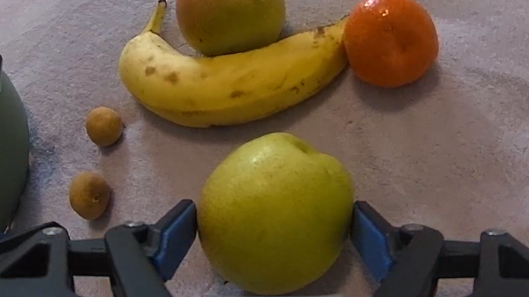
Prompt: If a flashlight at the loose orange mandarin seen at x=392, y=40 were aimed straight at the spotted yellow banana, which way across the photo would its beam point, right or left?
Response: Left.

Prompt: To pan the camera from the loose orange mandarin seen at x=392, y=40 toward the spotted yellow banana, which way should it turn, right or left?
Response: Left.

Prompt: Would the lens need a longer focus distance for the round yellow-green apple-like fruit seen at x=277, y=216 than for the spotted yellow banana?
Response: No.

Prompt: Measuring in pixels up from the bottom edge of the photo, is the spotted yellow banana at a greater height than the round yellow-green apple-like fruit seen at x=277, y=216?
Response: Yes.

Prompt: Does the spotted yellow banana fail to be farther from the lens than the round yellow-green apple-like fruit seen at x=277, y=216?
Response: No.

